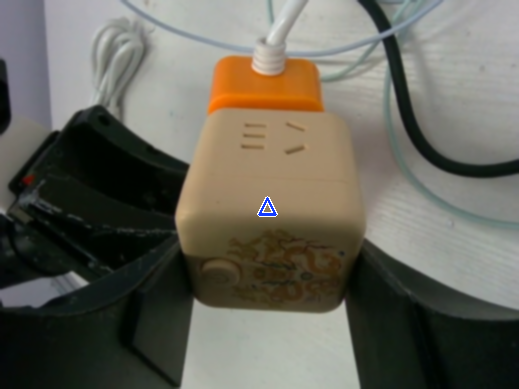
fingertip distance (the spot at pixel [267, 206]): 5.1 centimeters.
